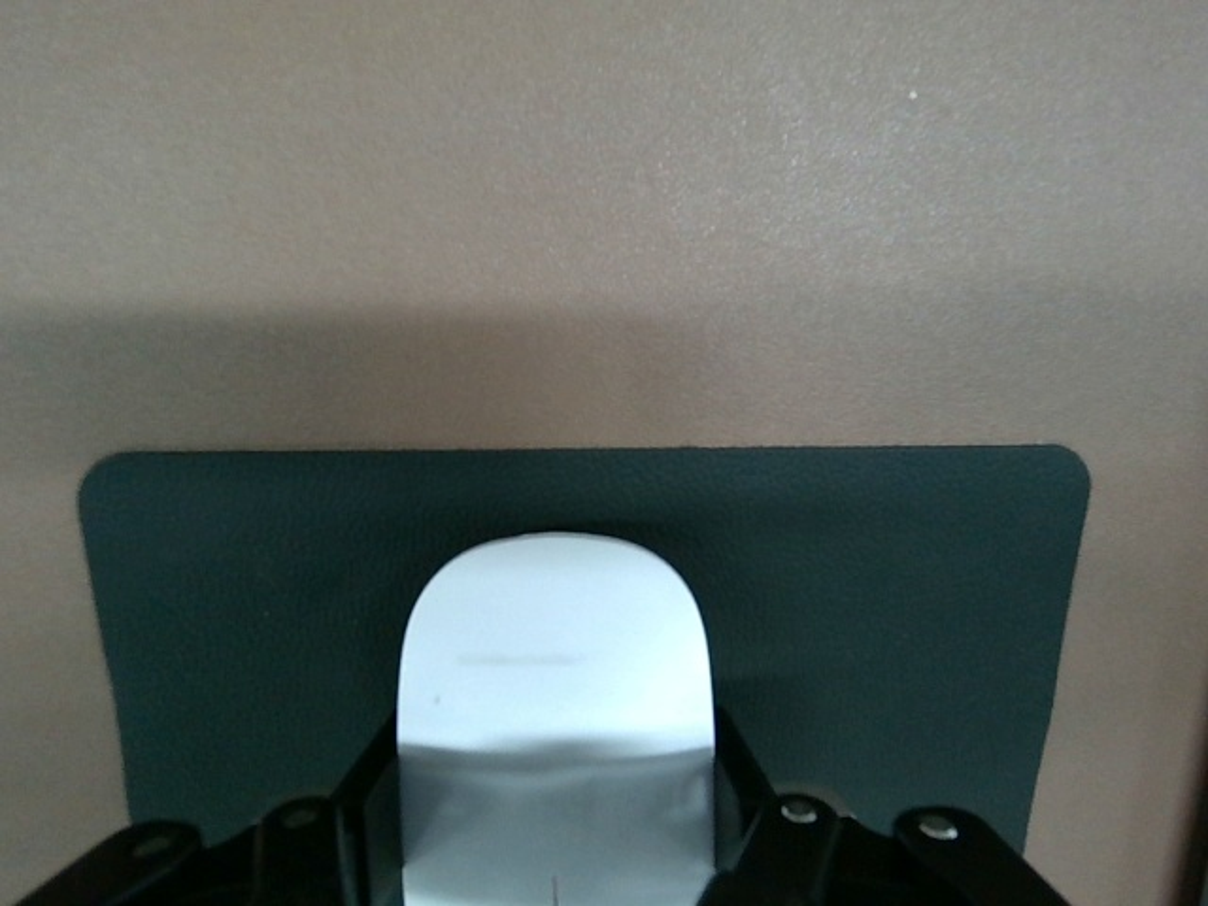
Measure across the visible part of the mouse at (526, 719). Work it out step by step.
True size ≈ 5.7 cm
Opposite edges: (397, 719), (714, 719)
Apparent size = 714 − 397 = 317 px
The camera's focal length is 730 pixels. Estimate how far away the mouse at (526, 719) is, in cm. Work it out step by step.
Depth = focal length × true size / apparent size = 730 × 5.7 / 317 = 13.1 cm
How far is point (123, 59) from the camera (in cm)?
12.4
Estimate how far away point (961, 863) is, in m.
0.097
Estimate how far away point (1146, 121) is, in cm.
14.0
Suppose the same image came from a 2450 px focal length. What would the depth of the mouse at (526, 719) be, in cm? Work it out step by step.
Depth = focal length × true size / apparent size = 2450 × 5.7 / 317 = 44.1 cm
